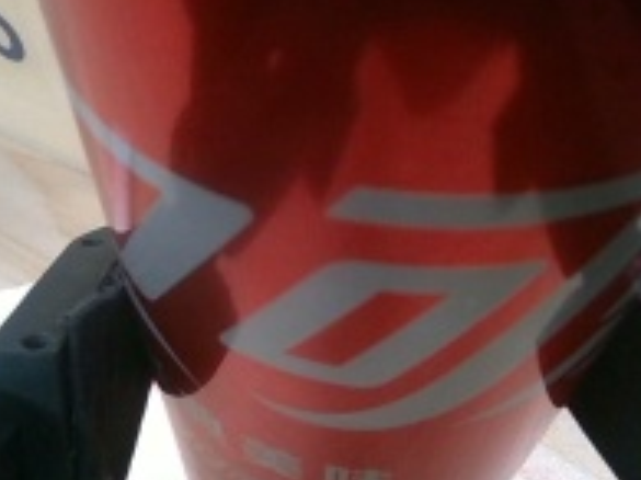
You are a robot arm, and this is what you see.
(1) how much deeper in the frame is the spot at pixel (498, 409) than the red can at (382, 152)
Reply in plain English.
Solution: The spot at pixel (498, 409) is 2.5 cm farther back.
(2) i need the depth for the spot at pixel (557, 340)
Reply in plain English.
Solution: Maybe 6.4 cm.
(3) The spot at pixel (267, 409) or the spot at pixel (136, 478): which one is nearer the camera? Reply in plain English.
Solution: The nearer one is the spot at pixel (267, 409).
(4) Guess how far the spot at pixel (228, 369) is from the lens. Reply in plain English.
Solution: Somewhere near 6.6 cm.
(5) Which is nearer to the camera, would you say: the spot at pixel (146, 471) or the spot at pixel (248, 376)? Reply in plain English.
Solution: The spot at pixel (248, 376).
